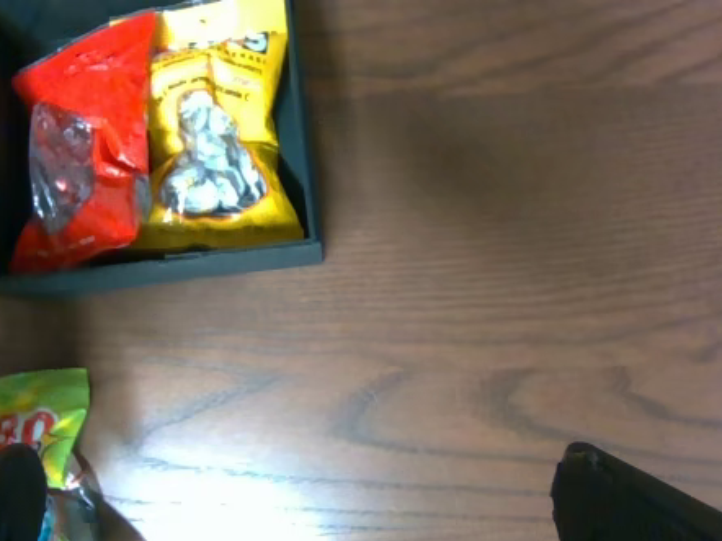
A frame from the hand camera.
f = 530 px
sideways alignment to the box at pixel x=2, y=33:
Left 19.2 cm
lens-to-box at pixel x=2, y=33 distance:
34.1 cm
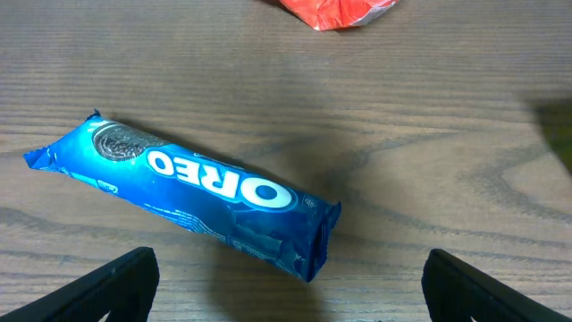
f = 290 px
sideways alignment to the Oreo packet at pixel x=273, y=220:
Left 0.7 cm
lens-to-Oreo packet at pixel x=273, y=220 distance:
15.8 cm
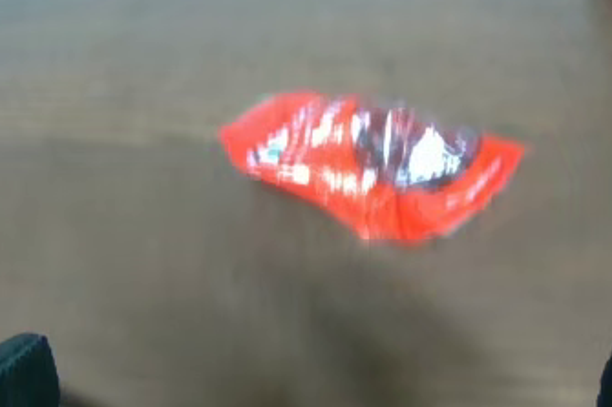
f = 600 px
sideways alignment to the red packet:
Right 4.3 cm
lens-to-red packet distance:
31.8 cm
